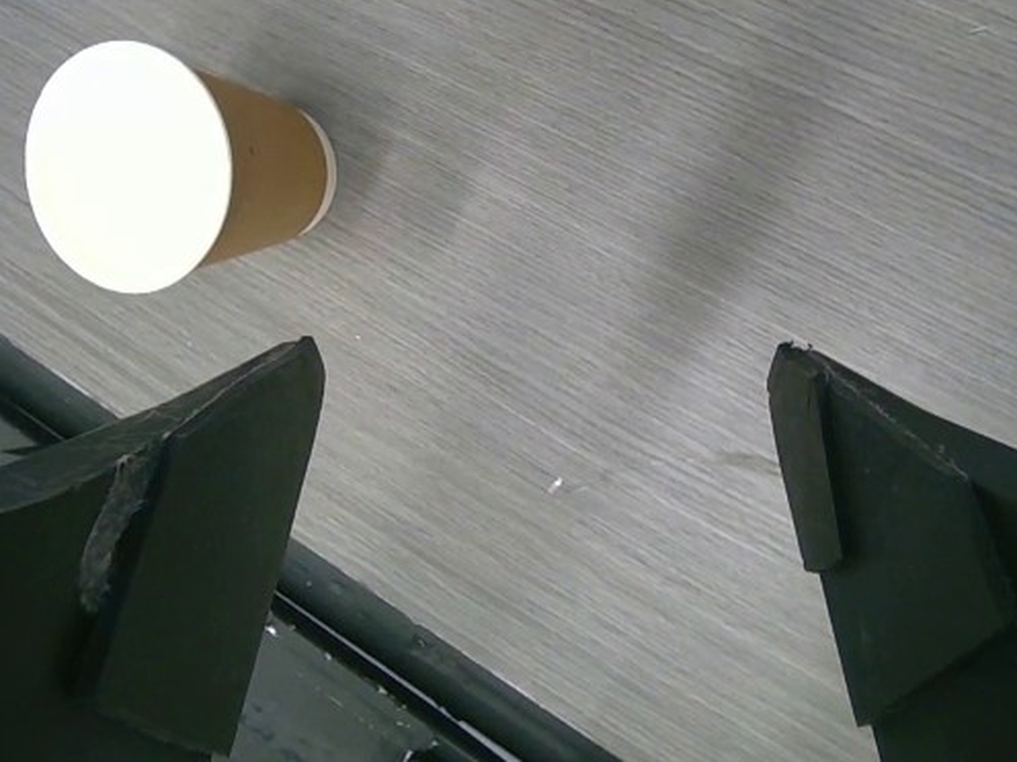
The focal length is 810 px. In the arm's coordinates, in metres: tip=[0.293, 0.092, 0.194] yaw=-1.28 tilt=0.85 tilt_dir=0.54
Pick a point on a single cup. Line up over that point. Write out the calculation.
Single cup: at (181, 168)
Spot straight below the gripper: (675, 290)
Error right in the image ~ -0.157 m
Error up in the image ~ 0.045 m
Image right, in the arm's axes = (cos(yaw), sin(yaw)) = (cos(-1.28), sin(-1.28)) = (0.287, -0.958)
Image up, in the arm's axes = (-sin(yaw), cos(yaw)) = (0.958, 0.287)
Move = error right * image right + error up * image up = -0.157 * (0.287, -0.958) + 0.045 * (0.958, 0.287) = (-0.002, 0.163) m
New position = tip + move = (0.293, 0.092) + (-0.002, 0.163) = (0.291, 0.255) m
Distance to move = sqrt((-0.002)**2 + 0.163**2) = 0.163 m
Already lined up (within 0.02 m)? 0.163 >= 0.02, so no
